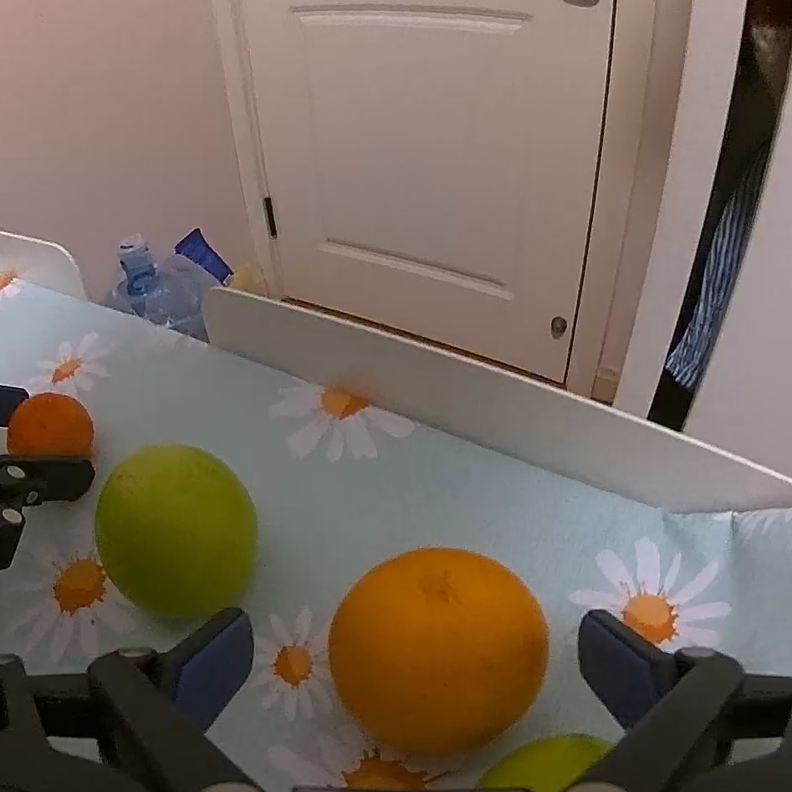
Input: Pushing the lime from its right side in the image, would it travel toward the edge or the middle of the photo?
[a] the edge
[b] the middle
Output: [b] the middle
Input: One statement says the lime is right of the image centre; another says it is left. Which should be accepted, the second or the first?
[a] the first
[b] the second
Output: [a] the first
